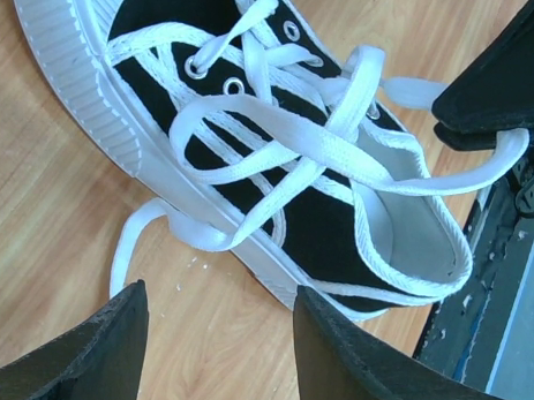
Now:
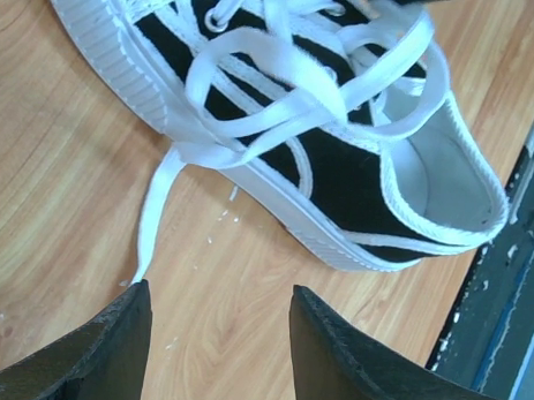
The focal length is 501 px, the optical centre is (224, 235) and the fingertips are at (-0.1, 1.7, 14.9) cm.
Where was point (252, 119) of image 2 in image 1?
[231, 168]
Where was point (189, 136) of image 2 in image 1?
[164, 182]
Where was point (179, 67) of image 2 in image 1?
[157, 112]
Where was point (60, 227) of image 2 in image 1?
[23, 271]
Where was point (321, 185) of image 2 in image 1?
[294, 233]
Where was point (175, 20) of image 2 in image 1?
[156, 65]
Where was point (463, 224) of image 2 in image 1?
[429, 276]
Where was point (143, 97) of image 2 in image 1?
[117, 140]
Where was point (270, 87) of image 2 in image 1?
[248, 135]
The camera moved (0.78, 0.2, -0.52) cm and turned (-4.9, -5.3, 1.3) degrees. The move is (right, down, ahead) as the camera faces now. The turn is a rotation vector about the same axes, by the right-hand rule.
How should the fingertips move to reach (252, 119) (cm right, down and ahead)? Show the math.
Match in image 1: (231, 168)
Lens distortion: small
With the camera's turn undone = (231, 168) rotated by (4.9, 5.3, -1.3) degrees = (276, 123)
Shift in x = 276 − 252 = 24 px
Pixels from centre = 276 − 224 = 52 px
Depth = (focal length × move right − pixels from centre × move ahead) ÷ shift = (501 × 0.78 − 52 × (-0.52)) ÷ 24 = (390.78 − (-27.04)) ÷ 24 = 417.82 ÷ 24 = 17.4 cm
Right of the camera = (x − centre x) × depth ÷ focal length = (252 − 224) × 17.4 ÷ 501 = 1.0 cm
Down from the camera = (y − centre y) × depth ÷ focal length = (119 − 235) × 17.4 ÷ 501 = -4.0 cm
Offset = (right, down, depth) − fingertips = (1.0, -4.0, 17.4) − (-0.1, 1.7, 14.9) = (1.1, -5.7, 2.5) cm
Between the fingers? no
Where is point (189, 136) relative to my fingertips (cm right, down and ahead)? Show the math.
Match in image 1: (164, 182)
Lens distortion: small
With the camera's turn undone = (164, 182) rotated by (4.9, 5.3, -1.3) degrees = (209, 140)
Shift in x = 209 − 189 = 20 px
Pixels from centre = 209 − 224 = -15 px
Depth = (focal length × move right − pixels from centre × move ahead) ÷ shift = (501 × 0.78 − (-15) × (-0.52)) ÷ 20 = (390.78 − 7.8) ÷ 20 = 382.98 ÷ 20 = 19.1 cm
Right of the camera = (x − centre x) × depth ÷ focal length = (189 − 224) × 19.1 ÷ 501 = -1.3 cm
Down from the camera = (y − centre y) × depth ÷ focal length = (136 − 235) × 19.1 ÷ 501 = -3.8 cm
Offset = (right, down, depth) − fingertips = (-1.3, -3.8, 19.1) − (-0.1, 1.7, 14.9) = (-1.2, -5.5, 4.2) cm
Between the fingers? no
